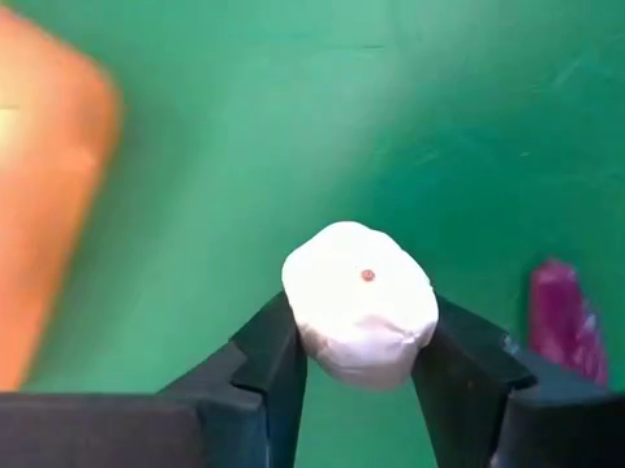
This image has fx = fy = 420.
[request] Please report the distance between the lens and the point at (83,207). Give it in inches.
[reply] Approximately 6.3 in.
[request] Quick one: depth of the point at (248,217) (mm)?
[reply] Approximately 148 mm.
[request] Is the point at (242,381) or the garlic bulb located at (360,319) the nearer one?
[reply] The point at (242,381).
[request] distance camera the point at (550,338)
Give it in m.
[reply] Approximately 0.125 m.
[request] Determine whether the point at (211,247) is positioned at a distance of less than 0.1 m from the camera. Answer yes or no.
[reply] No.
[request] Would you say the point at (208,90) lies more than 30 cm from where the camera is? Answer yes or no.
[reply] No.
